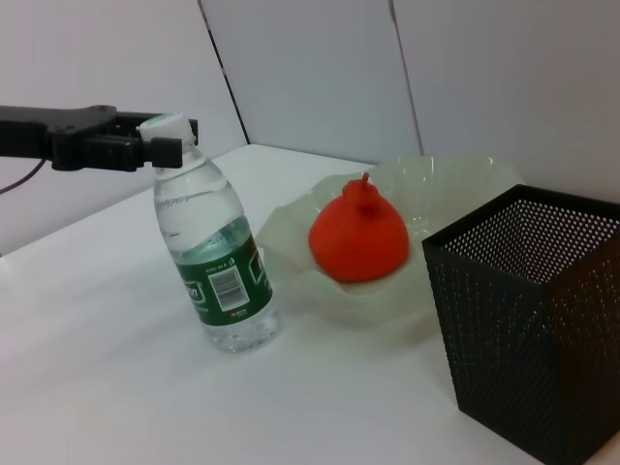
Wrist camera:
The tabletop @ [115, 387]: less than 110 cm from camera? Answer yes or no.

Yes.

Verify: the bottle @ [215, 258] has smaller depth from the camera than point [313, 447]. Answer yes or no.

No.

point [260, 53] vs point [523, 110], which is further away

Point [260, 53].

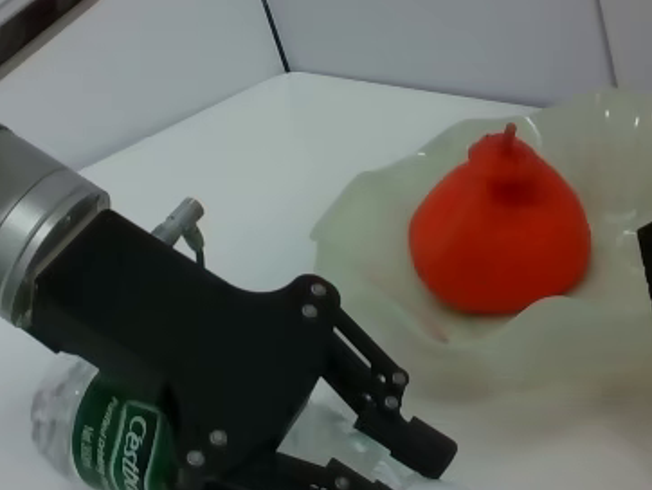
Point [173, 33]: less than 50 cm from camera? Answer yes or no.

No.

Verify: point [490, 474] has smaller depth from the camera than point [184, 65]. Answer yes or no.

Yes.

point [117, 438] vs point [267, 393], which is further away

Point [117, 438].

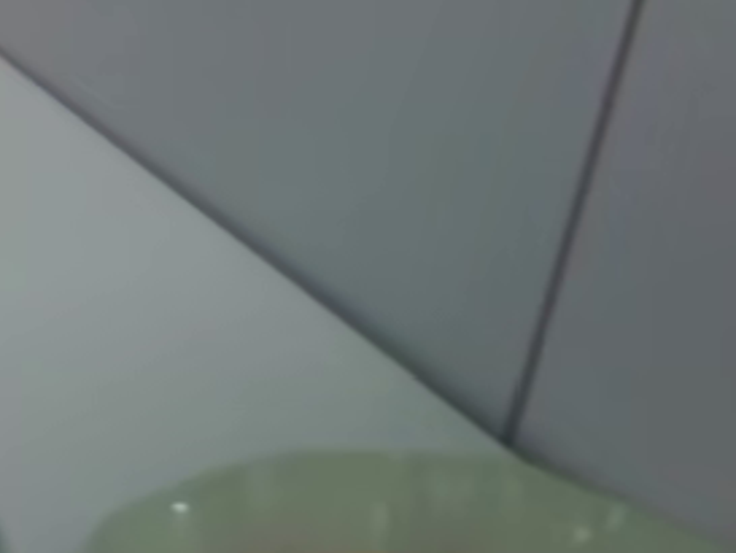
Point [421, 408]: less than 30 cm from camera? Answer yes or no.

No.

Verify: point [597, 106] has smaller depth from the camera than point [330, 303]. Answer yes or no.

Yes.

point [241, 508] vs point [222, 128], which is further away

Point [222, 128].

